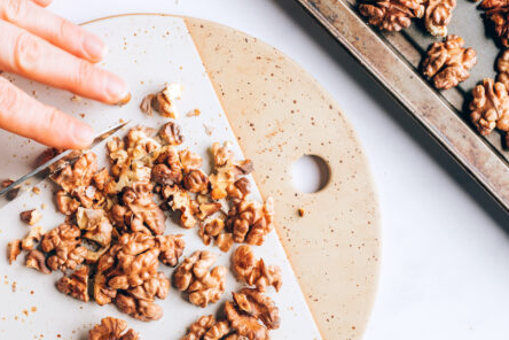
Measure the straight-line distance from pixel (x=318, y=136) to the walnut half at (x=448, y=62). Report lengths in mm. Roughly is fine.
About 89 mm

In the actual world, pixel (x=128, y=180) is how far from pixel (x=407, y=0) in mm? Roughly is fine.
About 194 mm

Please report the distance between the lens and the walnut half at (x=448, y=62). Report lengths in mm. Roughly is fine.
About 392 mm

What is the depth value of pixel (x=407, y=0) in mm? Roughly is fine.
About 390 mm

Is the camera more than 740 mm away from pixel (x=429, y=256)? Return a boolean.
False

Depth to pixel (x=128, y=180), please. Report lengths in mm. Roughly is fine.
About 379 mm

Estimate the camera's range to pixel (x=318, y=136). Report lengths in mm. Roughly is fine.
About 392 mm

